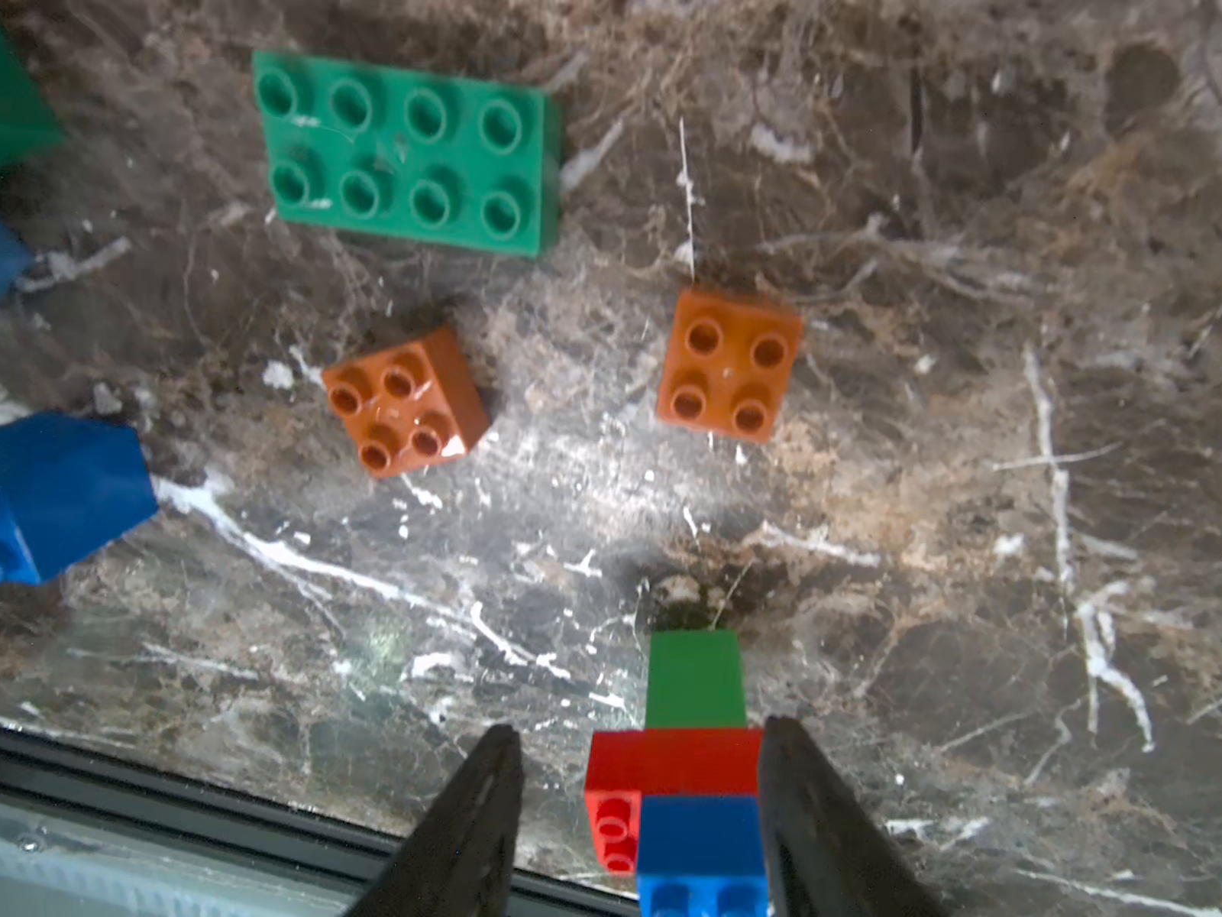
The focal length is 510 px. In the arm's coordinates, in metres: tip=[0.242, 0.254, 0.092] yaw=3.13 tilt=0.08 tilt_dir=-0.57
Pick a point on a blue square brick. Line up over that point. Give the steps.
Blue square brick: pixel (37, 463)
Going straight down, the gripper lands at: (664, 508)
Gap right in the picture ≈ -0.182 m
Gap up in the picture ≈ 0.021 m
Picture right, in the arm's axes = (cos(yaw), sin(yaw)) = (cos(3.13), sin(3.13)) = (-1.000, 0.012)
Picture up, in the arm's axes = (-sin(yaw), cos(yaw)) = (-0.012, -1.000)
Move = gap right × picture right + gap up × picture up = -0.182 × (-1.000, 0.012) + 0.021 × (-0.012, -1.000) = (0.182, -0.023) m
New position = tip + move = (0.242, 0.254) + (0.182, -0.023) = (0.424, 0.231) m
Distance to move = √(0.182² + (-0.023)²) = 0.183 m
Already lined up (within 0.02 m)? 0.183 ≥ 0.02, so no
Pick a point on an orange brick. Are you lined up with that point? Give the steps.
Orange brick: pixel (403, 396)
Going straight down, the gripper lands at: (664, 508)
Gap right in the picture ≈ -0.069 m
Gap up in the picture ≈ 0.042 m
Picture right, in the arm's axes = (cos(yaw), sin(yaw)) = (cos(3.13), sin(3.13)) = (-1.000, 0.012)
Picture up, in the arm's axes = (-sin(yaw), cos(yaw)) = (-0.012, -1.000)
Move = gap right × picture right + gap up × picture up = -0.069 × (-1.000, 0.012) + 0.042 × (-0.012, -1.000) = (0.068, -0.043) m
New position = tip + move = (0.242, 0.254) + (0.068, -0.043) = (0.310, 0.211) m
Distance to move = √(0.068² + (-0.043)²) = 0.080 m
Lined up (within 0.02 m)? 0.080 ≥ 0.02, so no
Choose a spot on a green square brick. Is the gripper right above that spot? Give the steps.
Green square brick: pixel (408, 154)
Going straight down, the gripper lands at: (664, 508)
Gap right in the picture ≈ -0.060 m
Gap up in the picture ≈ 0.095 m
Picture right, in the arm's axes = (cos(yaw), sin(yaw)) = (cos(3.13), sin(3.13)) = (-1.000, 0.012)
Picture up, in the arm's axes = (-sin(yaw), cos(yaw)) = (-0.012, -1.000)
Move = gap right × picture right + gap up × picture up = -0.060 × (-1.000, 0.012) + 0.095 × (-0.012, -1.000) = (0.059, -0.096) m
New position = tip + move = (0.242, 0.254) + (0.059, -0.096) = (0.301, 0.158) m
Distance to move = √(0.059² + (-0.096)²) = 0.113 m
Lined up (within 0.02 m)? 0.113 ≥ 0.02, so no
